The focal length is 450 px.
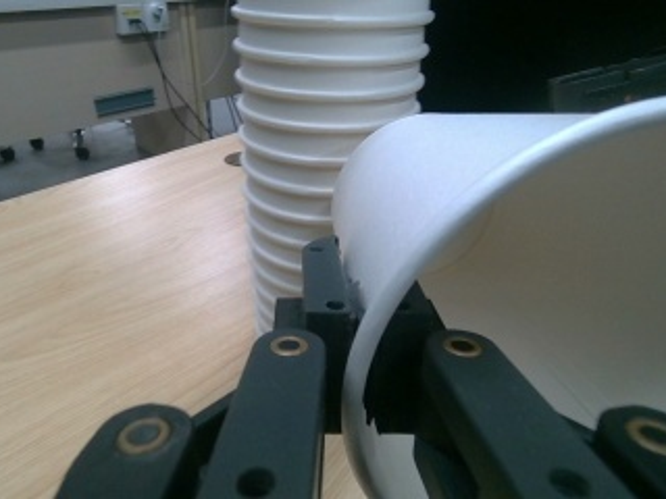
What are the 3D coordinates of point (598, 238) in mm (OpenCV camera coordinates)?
(80, -3, 142)

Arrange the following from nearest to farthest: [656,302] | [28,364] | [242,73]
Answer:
[656,302]
[242,73]
[28,364]

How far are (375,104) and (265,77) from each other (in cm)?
4.7

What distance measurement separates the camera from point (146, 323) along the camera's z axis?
11.99 inches

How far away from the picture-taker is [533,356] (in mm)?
166

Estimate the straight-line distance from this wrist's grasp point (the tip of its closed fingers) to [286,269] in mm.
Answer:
115

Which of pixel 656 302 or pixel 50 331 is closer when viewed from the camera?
pixel 656 302

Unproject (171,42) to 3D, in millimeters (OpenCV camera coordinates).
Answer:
(-561, -719, 1524)

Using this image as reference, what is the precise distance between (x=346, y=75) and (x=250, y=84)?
0.041 m

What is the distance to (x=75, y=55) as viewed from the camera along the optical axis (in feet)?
4.347

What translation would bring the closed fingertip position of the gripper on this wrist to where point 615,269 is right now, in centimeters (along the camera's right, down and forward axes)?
(8.3, -0.2, 2.7)

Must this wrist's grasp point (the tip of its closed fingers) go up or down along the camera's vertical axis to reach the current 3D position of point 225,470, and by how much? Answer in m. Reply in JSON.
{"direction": "down", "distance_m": 0.017}

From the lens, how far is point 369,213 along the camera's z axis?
103 millimetres

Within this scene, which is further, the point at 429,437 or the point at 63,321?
the point at 63,321

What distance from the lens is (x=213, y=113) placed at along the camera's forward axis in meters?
1.888

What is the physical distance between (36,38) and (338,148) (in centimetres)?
146.0

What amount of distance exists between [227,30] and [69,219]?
4.849 feet

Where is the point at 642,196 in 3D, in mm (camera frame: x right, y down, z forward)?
(76, -13, 116)

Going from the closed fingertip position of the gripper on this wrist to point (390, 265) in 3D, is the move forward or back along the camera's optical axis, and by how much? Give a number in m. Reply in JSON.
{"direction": "back", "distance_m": 0.038}

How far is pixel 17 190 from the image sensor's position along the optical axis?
168.0 centimetres

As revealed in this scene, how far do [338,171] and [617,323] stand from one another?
0.379ft

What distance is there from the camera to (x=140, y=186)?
0.482 metres

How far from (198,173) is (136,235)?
143mm

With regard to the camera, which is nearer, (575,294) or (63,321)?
(575,294)

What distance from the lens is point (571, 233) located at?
15.4cm

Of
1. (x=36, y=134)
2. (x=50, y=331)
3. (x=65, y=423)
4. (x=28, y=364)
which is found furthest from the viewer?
(x=36, y=134)

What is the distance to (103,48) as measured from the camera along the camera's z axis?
1374mm
